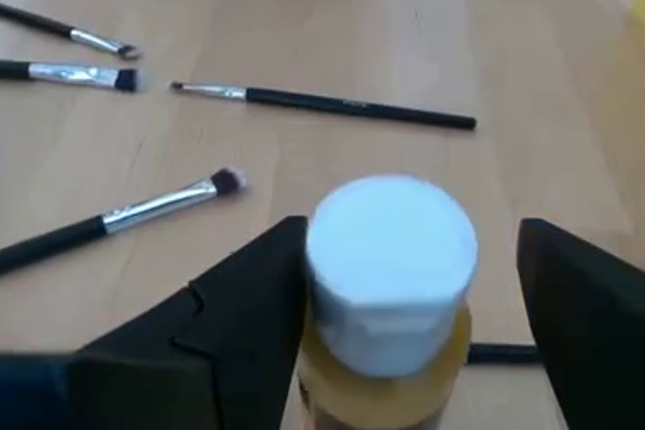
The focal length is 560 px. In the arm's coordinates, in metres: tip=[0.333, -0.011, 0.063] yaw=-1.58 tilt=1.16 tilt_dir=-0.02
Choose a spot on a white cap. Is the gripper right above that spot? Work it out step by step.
White cap: at (391, 238)
Going straight down, the gripper lands at: (422, 241)
Error right in the picture ~ -0.008 m
Error up in the picture ~ -0.013 m
Picture right, in the arm's axes = (cos(yaw), sin(yaw)) = (cos(-1.58), sin(-1.58)) = (-0.009, -1.000)
Picture up, in the arm's axes = (-sin(yaw), cos(yaw)) = (1.000, -0.009)
Move = error right * picture right + error up * picture up = -0.008 * (-0.009, -1.000) + (-0.013) * (1.000, -0.009) = (-0.013, 0.008) m
Goal = tip + move = (0.333, -0.011) + (-0.013, 0.008) = (0.320, -0.003) m
Distance to move = sqrt((-0.013)**2 + 0.008**2) = 0.015 m
Lined up (within 0.02 m)? 0.015 < 0.02, so yes
